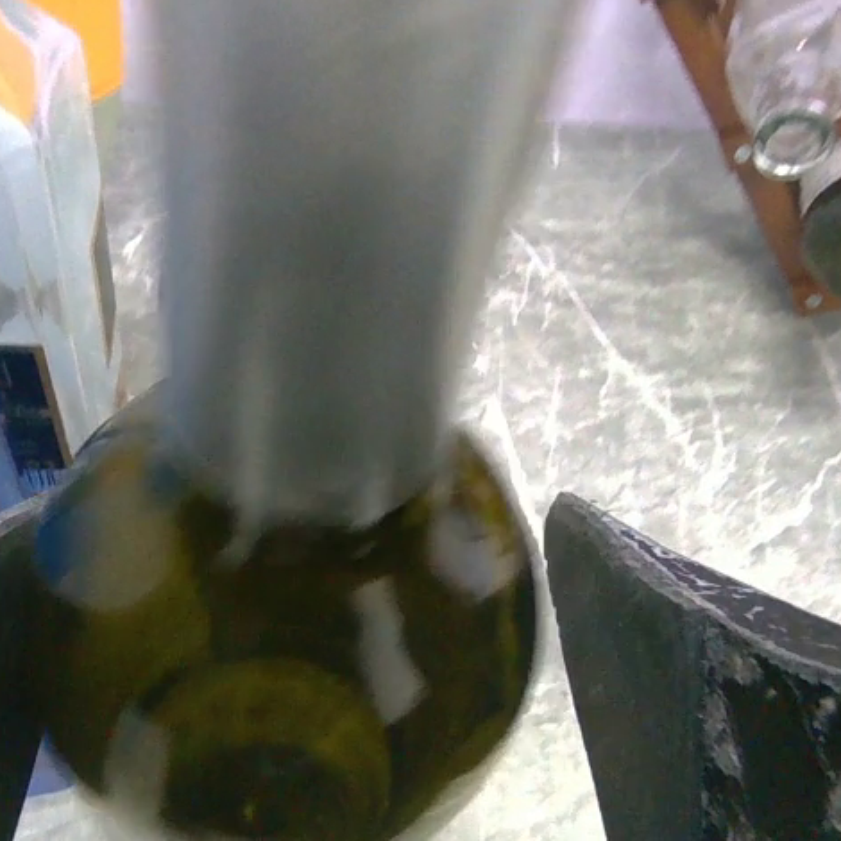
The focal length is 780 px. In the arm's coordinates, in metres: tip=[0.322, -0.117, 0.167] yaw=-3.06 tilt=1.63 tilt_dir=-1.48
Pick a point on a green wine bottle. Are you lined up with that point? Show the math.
Green wine bottle: pixel (306, 662)
Where the gripper would land if lowered straight down: (268, 774)
Offset right in the picture ≈ -0.003 m
Offset up in the picture ≈ -0.046 m (measured in the arm's xy plane; from this camera angle, the point appears above the landing spot)
Picture right, in the arm's axes = (cos(yaw), sin(yaw)) = (cos(-3.06), sin(-3.06)) = (-0.997, -0.082)
Picture up, in the arm's axes = (-sin(yaw), cos(yaw)) = (0.082, -0.997)
Move = offset right × picture right + offset up × picture up = -0.003 × (-0.997, -0.082) + (-0.046) × (0.082, -0.997) = (-0.001, 0.046) m
Target = tip + move = (0.322, -0.117) + (-0.001, 0.046) = (0.321, -0.071) m
Length of the move = √((-0.001)² + 0.046²) = 0.046 m
Lined up (within 0.02 m)? 0.046 ≥ 0.02, so no
